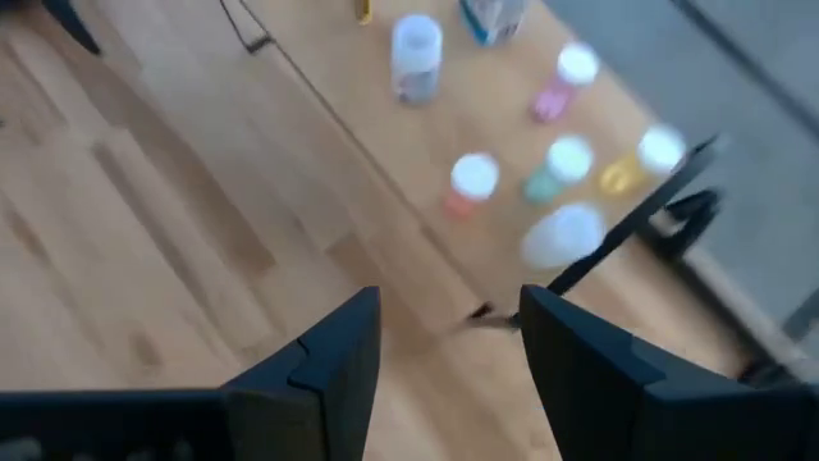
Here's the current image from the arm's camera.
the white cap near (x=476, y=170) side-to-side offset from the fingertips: 0.023 m to the right.
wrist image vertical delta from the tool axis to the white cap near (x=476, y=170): 0.003 m up.
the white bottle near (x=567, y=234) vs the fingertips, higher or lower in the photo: Higher.
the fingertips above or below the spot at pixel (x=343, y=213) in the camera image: Below.
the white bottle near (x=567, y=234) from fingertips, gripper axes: 0.077 m to the right, 0.032 m down and 0.132 m forward.
